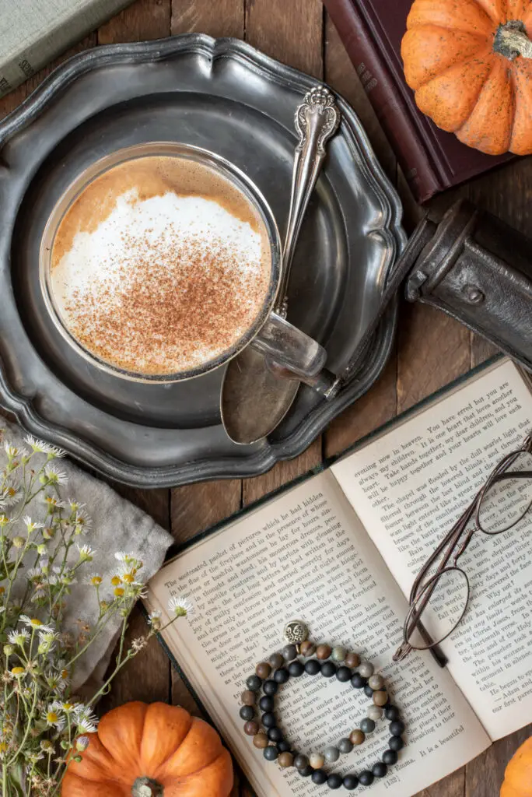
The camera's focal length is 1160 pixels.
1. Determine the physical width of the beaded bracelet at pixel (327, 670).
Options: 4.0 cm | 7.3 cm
7.3 cm
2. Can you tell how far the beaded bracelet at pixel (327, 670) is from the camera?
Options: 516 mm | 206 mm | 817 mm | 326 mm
516 mm
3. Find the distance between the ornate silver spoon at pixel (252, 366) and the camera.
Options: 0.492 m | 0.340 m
0.492 m
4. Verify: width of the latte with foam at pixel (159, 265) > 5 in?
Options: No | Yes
No
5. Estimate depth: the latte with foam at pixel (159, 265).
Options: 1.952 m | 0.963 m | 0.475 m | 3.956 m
0.475 m
